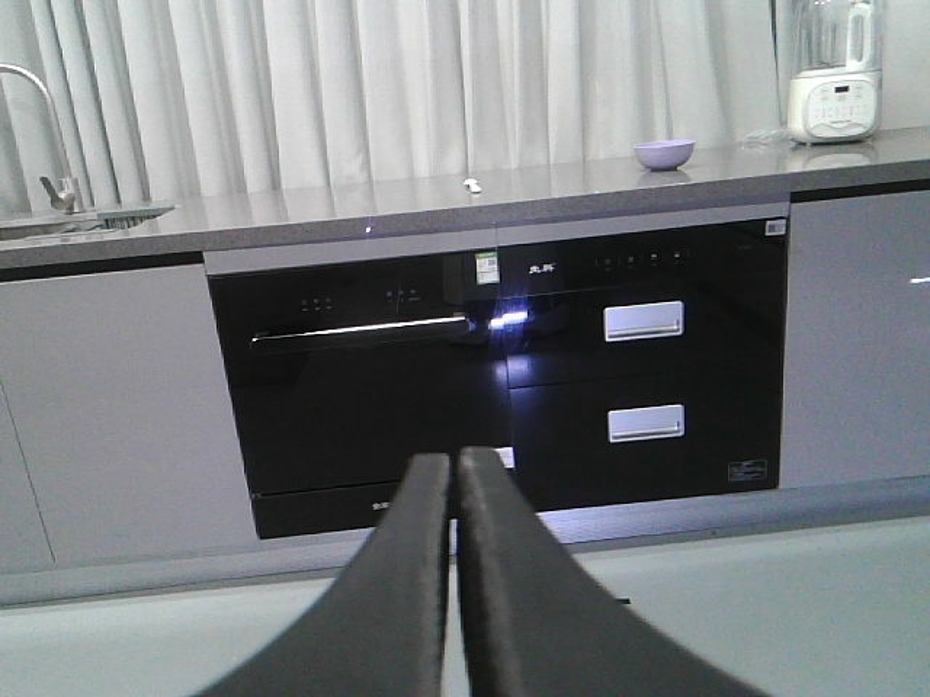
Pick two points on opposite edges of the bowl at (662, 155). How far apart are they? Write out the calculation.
Physical span ≈ 11.6 cm
Opposite edges: (635, 155), (690, 155)
Span in the image = 690 - 635 = 55 px
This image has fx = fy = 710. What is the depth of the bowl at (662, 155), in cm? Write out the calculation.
Depth = focal length × physical span / span in the image = 710 × 11.6 / 55 = 149.7 cm
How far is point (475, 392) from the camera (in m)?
1.519
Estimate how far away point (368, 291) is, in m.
1.443
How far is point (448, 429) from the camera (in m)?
1.543
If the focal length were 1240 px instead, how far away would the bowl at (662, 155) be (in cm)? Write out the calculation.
Depth = focal length × physical span / span in the image = 1240 × 11.6 / 55 = 261.5 cm
